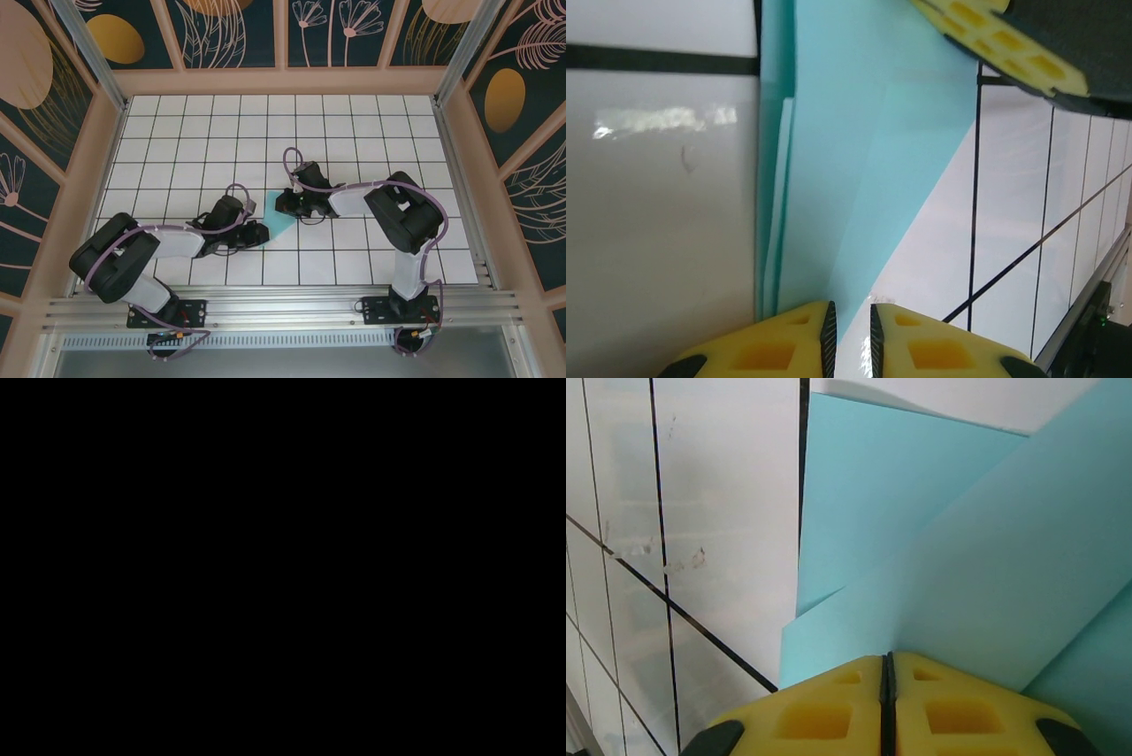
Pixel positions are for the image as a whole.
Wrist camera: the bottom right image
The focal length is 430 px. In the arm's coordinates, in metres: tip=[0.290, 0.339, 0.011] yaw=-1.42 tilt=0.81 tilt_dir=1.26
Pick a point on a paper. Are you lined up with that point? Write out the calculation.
Paper: at (1021, 526)
Where the gripper would land if lowered straight down: (899, 672)
Offset right in the image ≈ 0.029 m
Offset up in the image ≈ 0.036 m
Image right, in the arm's axes = (cos(yaw), sin(yaw)) = (cos(-1.42), sin(-1.42)) = (0.150, -0.989)
Image up, in the arm's axes = (-sin(yaw), cos(yaw)) = (0.989, 0.150)
Move = offset right × image right + offset up × image up = 0.029 × (0.150, -0.989) + 0.036 × (0.989, 0.150) = (0.040, -0.023) m
New position = tip + move = (0.290, 0.339) + (0.040, -0.023) = (0.330, 0.316) m
Distance to move = √(0.040² + (-0.023)²) = 0.046 m
Lined up (within 0.02 m)? 0.046 ≥ 0.02, so no
